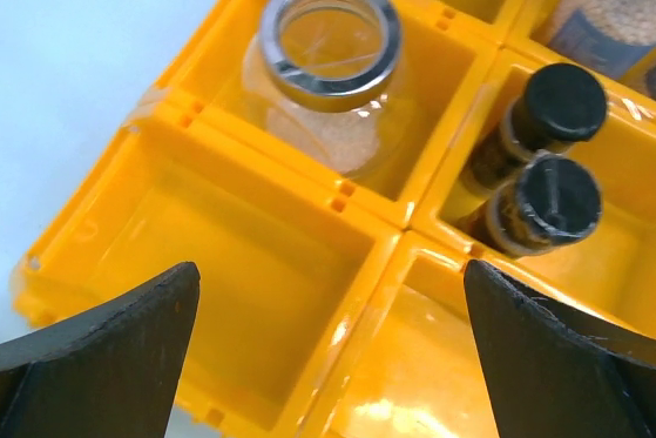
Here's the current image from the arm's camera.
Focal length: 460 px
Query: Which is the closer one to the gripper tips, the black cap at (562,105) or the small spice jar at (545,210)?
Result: the small spice jar
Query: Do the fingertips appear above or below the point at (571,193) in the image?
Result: below
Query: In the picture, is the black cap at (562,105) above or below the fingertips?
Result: above
